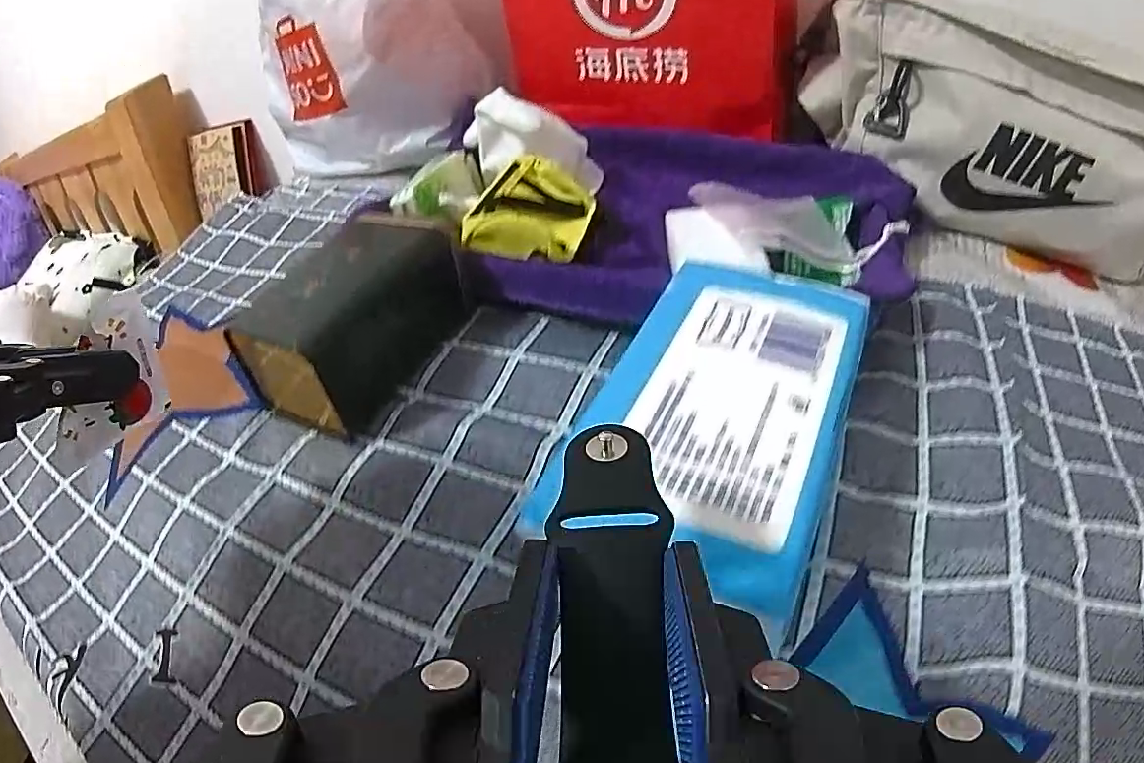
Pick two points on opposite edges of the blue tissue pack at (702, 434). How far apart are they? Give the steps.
Real size ≈ 8.9 cm
Endpoints: (592, 400), (835, 475)
Size in pixels = √((835 − 592)² + (475 − 400)²) = 254 px
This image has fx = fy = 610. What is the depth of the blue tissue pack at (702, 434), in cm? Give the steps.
Distance from the camera = focal length × real size / size in pixels = 610 × 8.9 / 254 = 21.4 cm
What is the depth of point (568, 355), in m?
0.321
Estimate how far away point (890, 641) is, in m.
0.196
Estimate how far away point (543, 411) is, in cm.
29.5
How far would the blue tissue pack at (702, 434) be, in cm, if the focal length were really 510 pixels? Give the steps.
Distance from the camera = focal length × real size / size in pixels = 510 × 8.9 / 254 = 17.9 cm
